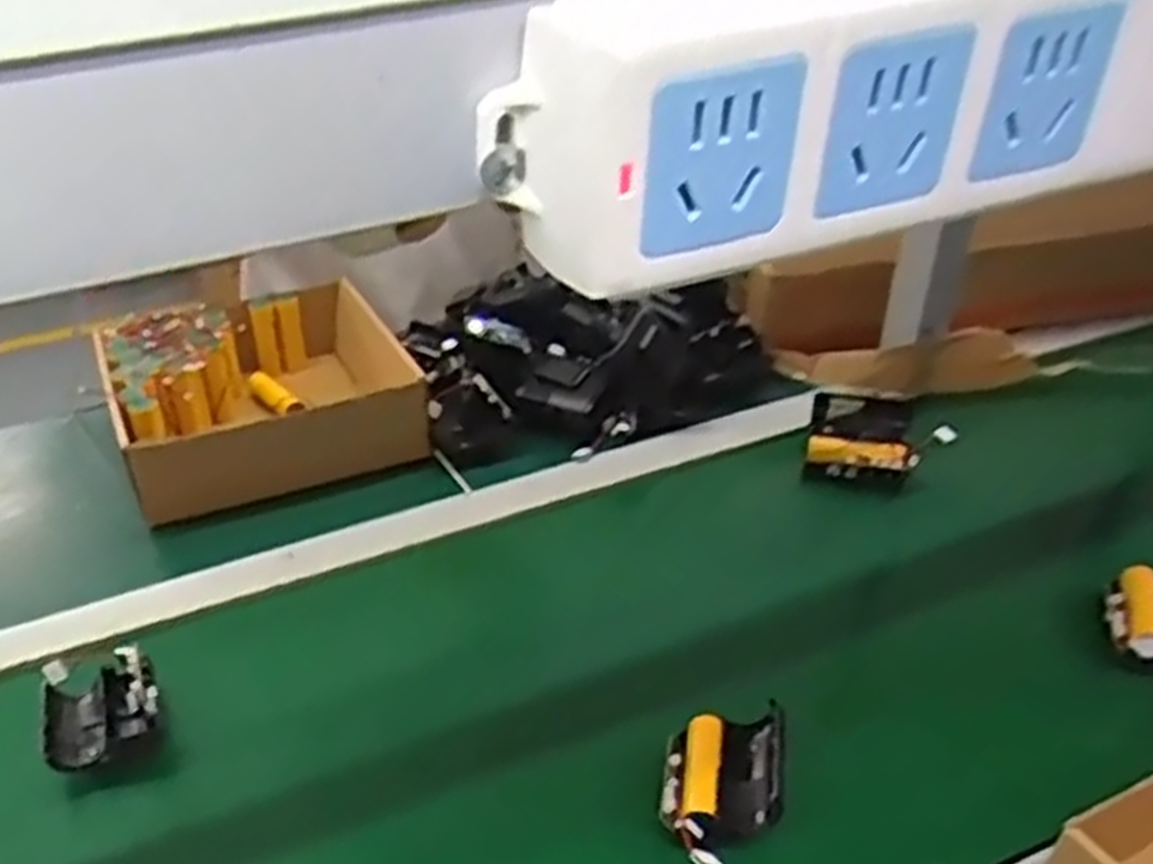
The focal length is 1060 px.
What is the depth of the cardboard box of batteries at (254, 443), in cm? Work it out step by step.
Edge pixels: (114, 430), (411, 357)
Actual size ~ 26.2 cm
Size in the image = sqrt((411 - 114)**2 + (430 - 357)**2) = 306 px
Depth = focal length * actual size / size in the image = 1060 * 26.2 / 306 = 90.8 cm
